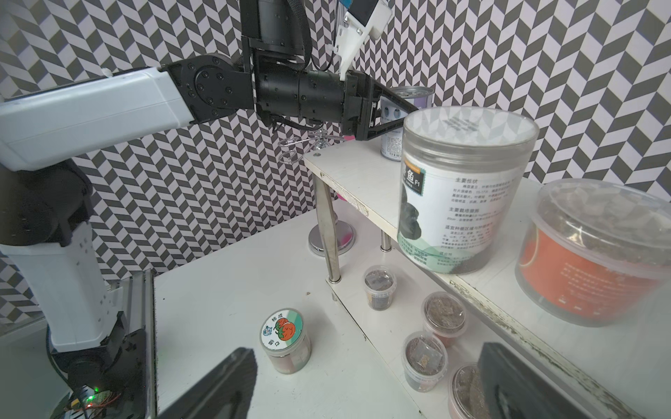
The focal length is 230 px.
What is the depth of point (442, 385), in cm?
37.5
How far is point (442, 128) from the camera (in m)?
0.15
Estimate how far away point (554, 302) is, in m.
0.15
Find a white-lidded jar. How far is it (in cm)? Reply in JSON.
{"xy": [285, 339], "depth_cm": 41.7}
